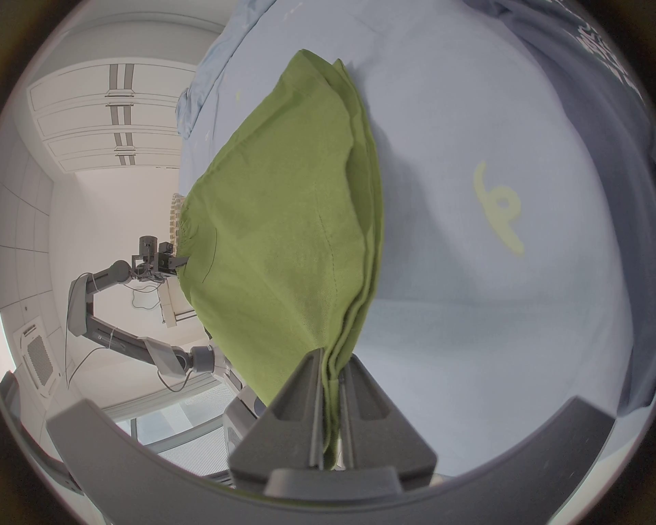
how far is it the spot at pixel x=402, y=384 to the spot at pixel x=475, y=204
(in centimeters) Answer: 13 centimeters
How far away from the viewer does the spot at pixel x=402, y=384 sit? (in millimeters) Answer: 113 millimeters
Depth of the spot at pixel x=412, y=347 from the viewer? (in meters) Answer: 0.11 meters
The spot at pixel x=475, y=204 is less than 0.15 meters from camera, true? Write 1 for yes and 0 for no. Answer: 1
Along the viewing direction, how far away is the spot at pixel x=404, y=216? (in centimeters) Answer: 10 centimeters
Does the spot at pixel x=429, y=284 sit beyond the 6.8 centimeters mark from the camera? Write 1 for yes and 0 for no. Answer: 1
